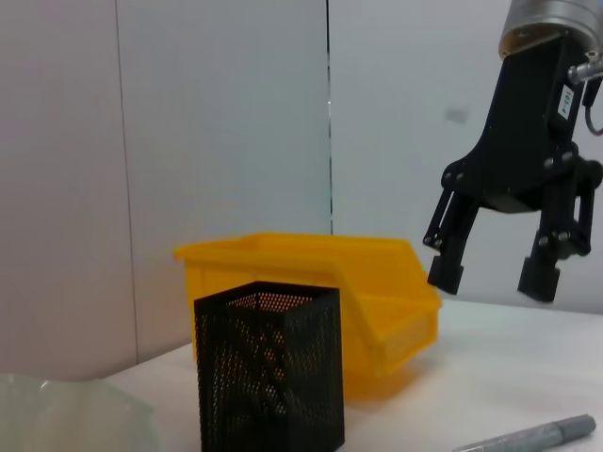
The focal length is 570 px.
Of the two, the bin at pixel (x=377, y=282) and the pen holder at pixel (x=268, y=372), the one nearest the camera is the pen holder.
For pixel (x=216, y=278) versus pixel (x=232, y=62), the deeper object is pixel (x=232, y=62).
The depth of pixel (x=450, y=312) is 75.5 cm.
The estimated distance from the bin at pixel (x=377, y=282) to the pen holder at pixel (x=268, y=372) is 25.3 cm.
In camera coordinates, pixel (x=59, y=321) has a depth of 52.3 cm.
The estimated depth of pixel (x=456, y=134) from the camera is 80.5 cm.
